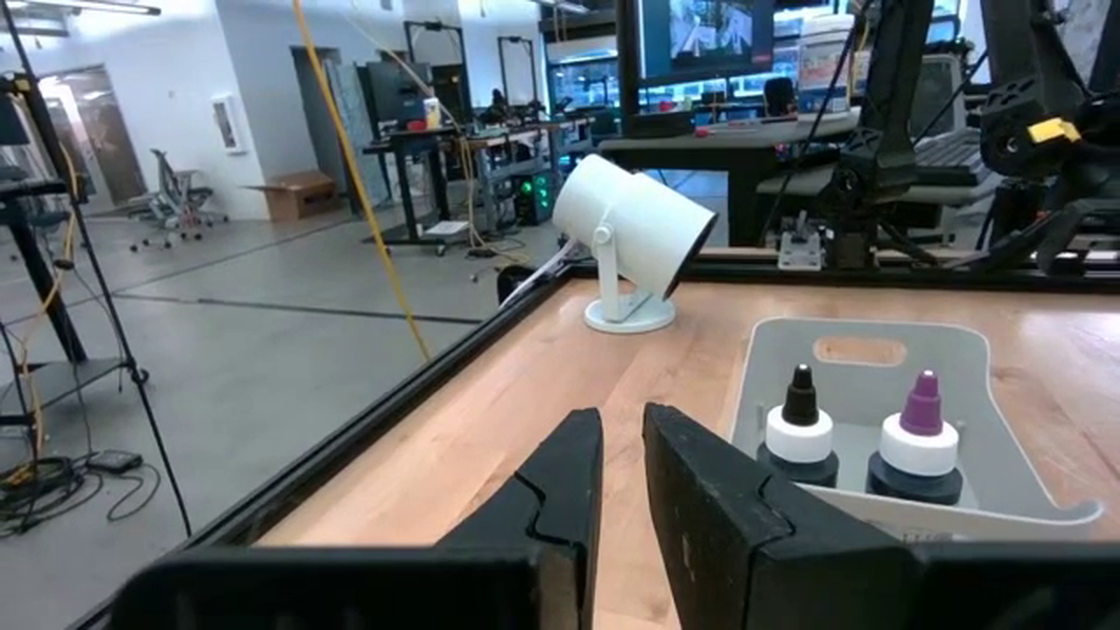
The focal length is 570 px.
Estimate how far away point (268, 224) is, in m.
5.515
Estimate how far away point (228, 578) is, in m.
0.035
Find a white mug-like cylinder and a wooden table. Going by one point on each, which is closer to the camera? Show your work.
White mug-like cylinder: pixel (630, 237), depth ~ 58.1 cm
Wooden table: pixel (527, 412), depth ~ 48.2 cm
Comparison: 48.2 < 58.1
Answer: wooden table
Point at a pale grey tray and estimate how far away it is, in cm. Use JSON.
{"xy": [980, 375], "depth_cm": 34.1}
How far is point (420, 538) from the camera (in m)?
0.351
